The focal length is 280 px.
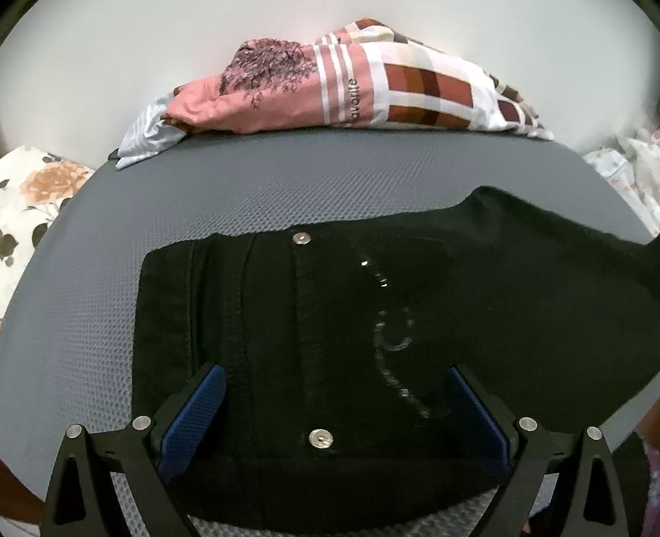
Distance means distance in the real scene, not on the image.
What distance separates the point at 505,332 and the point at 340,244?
0.400 feet

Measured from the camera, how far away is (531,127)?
1.422 ft

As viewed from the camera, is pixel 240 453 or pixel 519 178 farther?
pixel 519 178

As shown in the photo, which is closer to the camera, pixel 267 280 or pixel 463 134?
pixel 267 280

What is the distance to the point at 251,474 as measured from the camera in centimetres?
9.4

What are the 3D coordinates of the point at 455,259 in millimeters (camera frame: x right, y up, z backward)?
(88, 7, -179)

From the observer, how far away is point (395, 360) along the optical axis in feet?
0.458

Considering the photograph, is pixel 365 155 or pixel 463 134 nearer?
pixel 365 155

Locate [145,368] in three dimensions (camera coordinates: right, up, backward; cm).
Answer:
(-9.4, -4.9, -11.0)

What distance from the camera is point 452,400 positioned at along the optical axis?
0.321 feet

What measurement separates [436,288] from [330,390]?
9.2 cm

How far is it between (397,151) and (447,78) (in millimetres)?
195

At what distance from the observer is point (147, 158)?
1.300 ft

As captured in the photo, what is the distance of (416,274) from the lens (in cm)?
16.8

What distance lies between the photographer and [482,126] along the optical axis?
1.341 ft

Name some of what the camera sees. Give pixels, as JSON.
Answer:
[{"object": "floral cushion", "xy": [7, 216]}]

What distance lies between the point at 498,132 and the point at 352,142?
349mm

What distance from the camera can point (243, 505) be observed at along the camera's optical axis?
81 mm
